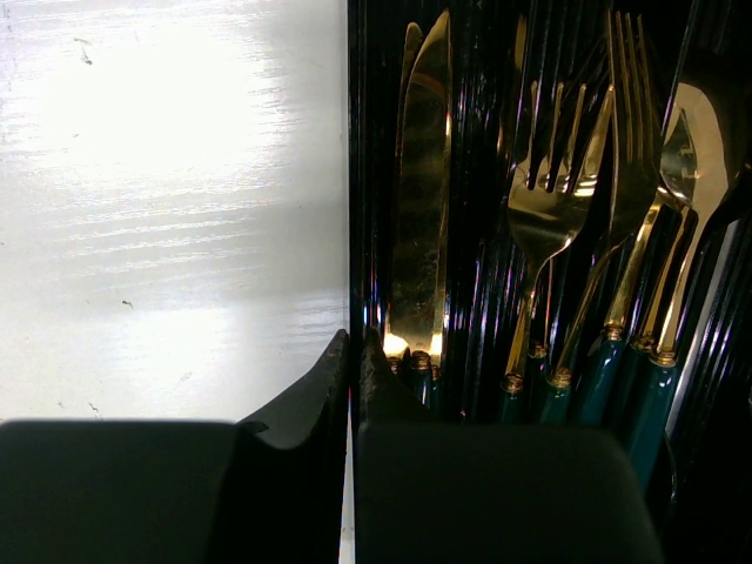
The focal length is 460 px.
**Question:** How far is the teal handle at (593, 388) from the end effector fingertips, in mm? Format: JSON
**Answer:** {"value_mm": 91}

